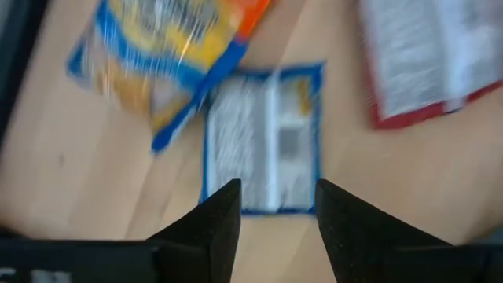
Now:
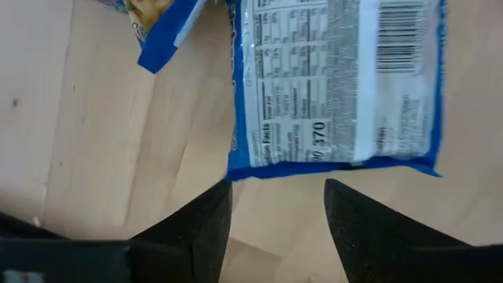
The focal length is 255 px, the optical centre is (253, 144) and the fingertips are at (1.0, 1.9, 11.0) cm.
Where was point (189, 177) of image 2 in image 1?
[172, 213]
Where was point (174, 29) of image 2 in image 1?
[171, 133]
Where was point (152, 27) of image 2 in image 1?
[159, 131]
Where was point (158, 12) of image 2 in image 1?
[162, 123]
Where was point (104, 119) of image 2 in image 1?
[118, 175]
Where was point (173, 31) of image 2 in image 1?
[170, 134]
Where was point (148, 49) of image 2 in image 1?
[154, 143]
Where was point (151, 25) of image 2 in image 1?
[158, 130]
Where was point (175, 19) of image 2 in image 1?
[172, 126]
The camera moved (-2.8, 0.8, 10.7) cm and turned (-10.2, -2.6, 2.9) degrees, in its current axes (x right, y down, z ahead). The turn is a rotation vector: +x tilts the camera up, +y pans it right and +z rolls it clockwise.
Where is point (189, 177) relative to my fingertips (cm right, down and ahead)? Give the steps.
Match in image 1: (172, 213)
Lens distortion: small
With the camera's turn undone = (172, 213) rotated by (10.2, 2.6, -2.9) degrees = (189, 169)
Disparity in y = 169 − 177 = -8 px, too small to triangulate
Estimated depth ≈ 18.4 cm
Right of the camera = (x − centre x) × depth ÷ focal length = (189 − 253) × 18.4 ÷ 255 = -4.6 cm
Down from the camera = (y − centre y) × depth ÷ focal length = (177 − 144) × 18.4 ÷ 255 = 2.4 cm
From the fingertips = (right, down, depth) − fingertips = (-4.6, 2.4, 18.4) − (1.0, 1.9, 11.0) = (-5.6, 0.5, 7.4) cm
Between the fingers? no
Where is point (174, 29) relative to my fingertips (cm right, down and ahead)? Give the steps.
Match in image 1: (171, 133)
Lens distortion: small
With the camera's turn undone = (171, 133) rotated by (10.2, 2.6, -2.9) degrees = (180, 91)
Disparity in y = 91 − 29 = 62 px
Pixels from centre = 91 − 144 = -53 px
Depth = (focal length × move down − pixels from centre × move ahead) ÷ disparity = (255 × 0.8 − (-53) × 10.7) ÷ 62 = (204 − (-567.1)) ÷ 62 = 771.1 ÷ 62 = 12.4 cm
Right of the camera = (x − centre x) × depth ÷ focal length = (174 − 253) × 12.4 ÷ 255 = -3.8 cm
Down from the camera = (y − centre y) × depth ÷ focal length = (29 − 144) × 12.4 ÷ 255 = -5.6 cm
From the fingertips = (right, down, depth) − fingertips = (-3.8, -5.6, 12.4) − (1.0, 1.9, 11.0) = (-4.8, -7.5, 1.4) cm
Between the fingers? no
